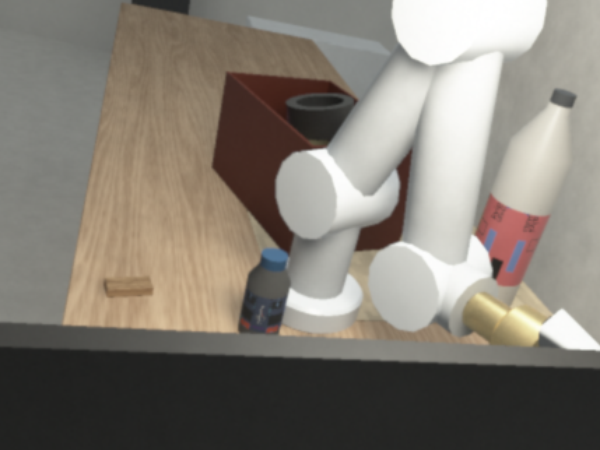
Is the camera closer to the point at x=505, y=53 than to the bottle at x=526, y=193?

Yes

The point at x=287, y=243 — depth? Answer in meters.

0.951

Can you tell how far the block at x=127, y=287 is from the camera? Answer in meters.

0.791

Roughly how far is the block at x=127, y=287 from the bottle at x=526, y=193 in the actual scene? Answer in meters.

0.517

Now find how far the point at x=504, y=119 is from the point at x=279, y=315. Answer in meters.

1.090

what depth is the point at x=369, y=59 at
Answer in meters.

2.585

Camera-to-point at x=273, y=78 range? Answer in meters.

1.143

